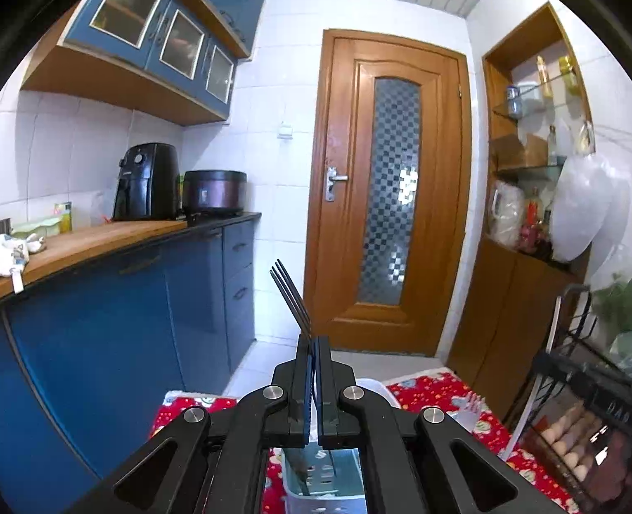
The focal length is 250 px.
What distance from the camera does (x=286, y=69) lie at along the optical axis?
3.773 ft

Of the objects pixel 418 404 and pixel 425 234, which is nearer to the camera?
pixel 418 404

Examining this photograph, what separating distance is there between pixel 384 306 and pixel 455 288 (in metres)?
0.45

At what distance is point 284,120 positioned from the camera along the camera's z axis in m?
1.23

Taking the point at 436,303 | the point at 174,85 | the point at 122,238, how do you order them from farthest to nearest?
the point at 436,303 > the point at 174,85 > the point at 122,238

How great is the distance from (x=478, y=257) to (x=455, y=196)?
0.36 meters

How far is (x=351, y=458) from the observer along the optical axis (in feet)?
0.61

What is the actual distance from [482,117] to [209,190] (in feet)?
4.87

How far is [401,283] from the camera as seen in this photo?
1373 mm

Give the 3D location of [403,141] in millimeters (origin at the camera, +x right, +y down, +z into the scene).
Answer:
(460, -617, 1203)

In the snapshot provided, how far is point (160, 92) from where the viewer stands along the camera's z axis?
71.1cm

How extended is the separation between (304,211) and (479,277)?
0.98 meters

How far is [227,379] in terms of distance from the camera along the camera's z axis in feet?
3.56

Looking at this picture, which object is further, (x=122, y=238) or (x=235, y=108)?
(x=235, y=108)

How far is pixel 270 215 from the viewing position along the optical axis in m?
1.35

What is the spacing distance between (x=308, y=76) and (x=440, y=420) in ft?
4.99

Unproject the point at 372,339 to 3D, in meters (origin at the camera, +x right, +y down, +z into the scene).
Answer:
(0.342, 0.492, 1.453)

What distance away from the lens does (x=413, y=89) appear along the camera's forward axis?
1118mm

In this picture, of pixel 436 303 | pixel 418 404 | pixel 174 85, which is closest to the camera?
pixel 418 404

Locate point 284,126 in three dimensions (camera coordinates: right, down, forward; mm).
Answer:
(-168, -702, 1234)

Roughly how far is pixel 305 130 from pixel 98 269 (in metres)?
1.17

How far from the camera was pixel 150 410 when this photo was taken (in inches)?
19.52

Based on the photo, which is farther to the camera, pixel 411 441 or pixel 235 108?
pixel 235 108
